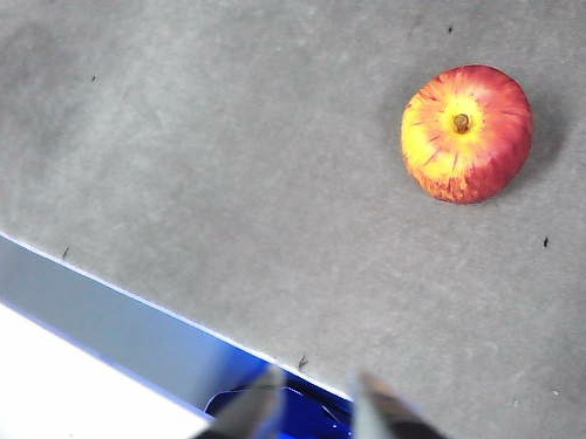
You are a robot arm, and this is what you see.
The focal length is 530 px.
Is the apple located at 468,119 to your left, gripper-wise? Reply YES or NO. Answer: NO
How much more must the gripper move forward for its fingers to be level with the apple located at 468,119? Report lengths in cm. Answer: 17.6 centimetres
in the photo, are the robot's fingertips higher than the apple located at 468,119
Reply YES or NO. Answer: NO
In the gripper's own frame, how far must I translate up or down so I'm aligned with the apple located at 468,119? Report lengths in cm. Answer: up 5.0 centimetres
